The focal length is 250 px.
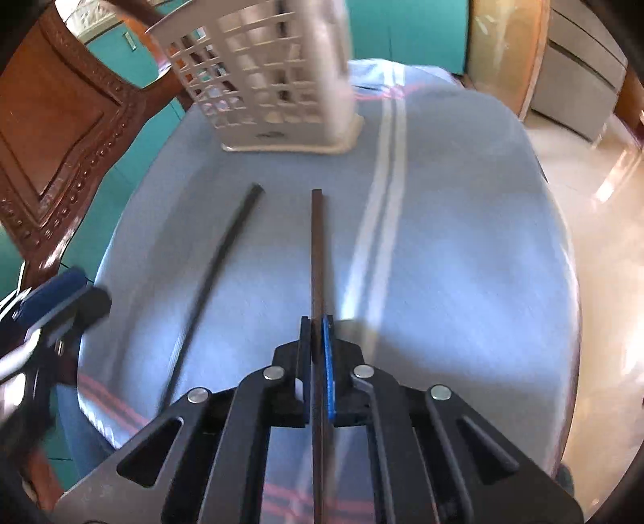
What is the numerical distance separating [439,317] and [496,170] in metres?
0.116

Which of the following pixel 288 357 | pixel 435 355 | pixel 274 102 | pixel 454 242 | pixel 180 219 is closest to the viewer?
pixel 288 357

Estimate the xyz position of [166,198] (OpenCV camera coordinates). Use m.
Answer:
(-0.140, -0.058, 0.191)

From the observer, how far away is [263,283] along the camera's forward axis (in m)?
0.139

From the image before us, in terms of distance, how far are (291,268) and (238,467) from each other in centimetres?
11.1

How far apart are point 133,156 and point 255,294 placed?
926 millimetres

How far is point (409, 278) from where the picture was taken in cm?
12.4

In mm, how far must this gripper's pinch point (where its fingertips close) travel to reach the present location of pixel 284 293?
28

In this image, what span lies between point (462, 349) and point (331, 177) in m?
0.136

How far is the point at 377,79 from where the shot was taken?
8.28 inches

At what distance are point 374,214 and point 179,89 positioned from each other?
0.927 feet

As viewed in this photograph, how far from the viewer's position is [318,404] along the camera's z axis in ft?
0.339

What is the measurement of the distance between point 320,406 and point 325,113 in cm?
17.8

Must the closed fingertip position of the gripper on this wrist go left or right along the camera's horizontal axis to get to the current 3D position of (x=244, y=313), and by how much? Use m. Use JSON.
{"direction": "left", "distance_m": 0.043}

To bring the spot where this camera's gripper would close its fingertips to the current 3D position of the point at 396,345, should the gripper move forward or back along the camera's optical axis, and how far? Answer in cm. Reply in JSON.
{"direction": "back", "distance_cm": 1.9}

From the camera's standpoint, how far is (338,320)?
0.122 meters

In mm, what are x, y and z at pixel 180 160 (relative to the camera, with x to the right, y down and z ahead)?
(-139, -102, 206)

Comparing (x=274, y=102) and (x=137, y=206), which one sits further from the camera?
(x=137, y=206)

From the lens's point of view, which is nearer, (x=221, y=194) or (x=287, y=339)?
(x=287, y=339)

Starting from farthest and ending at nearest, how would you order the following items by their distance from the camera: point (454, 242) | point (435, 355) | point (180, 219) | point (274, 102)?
point (180, 219) → point (274, 102) → point (454, 242) → point (435, 355)

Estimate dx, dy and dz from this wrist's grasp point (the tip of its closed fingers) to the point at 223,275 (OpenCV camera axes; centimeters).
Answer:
(-6.0, -2.8, 1.8)

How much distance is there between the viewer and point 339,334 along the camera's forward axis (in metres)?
0.119

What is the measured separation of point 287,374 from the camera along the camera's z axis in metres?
0.071

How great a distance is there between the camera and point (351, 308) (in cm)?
12.3

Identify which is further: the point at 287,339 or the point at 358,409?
the point at 287,339

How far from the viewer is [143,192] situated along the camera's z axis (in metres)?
0.188

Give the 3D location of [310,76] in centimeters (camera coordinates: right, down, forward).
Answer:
(-0.6, -11.7, 12.5)
